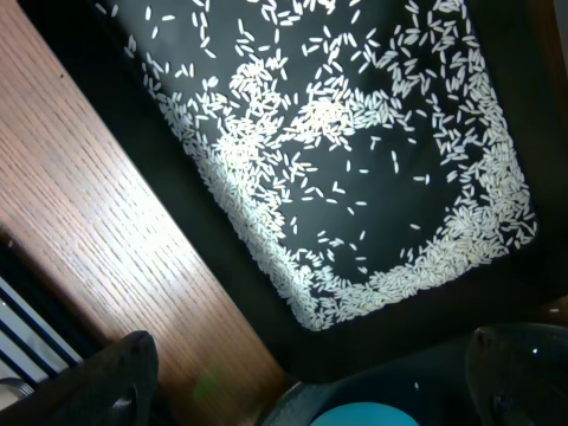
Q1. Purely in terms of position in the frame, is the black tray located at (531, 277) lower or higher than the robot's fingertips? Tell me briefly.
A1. In the frame, the black tray located at (531, 277) appears higher than the robot's fingertips.

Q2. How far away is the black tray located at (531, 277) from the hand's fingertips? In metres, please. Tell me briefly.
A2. 0.185 m.

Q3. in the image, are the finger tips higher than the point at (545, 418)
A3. Yes.

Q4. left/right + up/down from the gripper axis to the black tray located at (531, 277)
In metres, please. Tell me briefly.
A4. Move the gripper 0.130 m right and 0.061 m down.

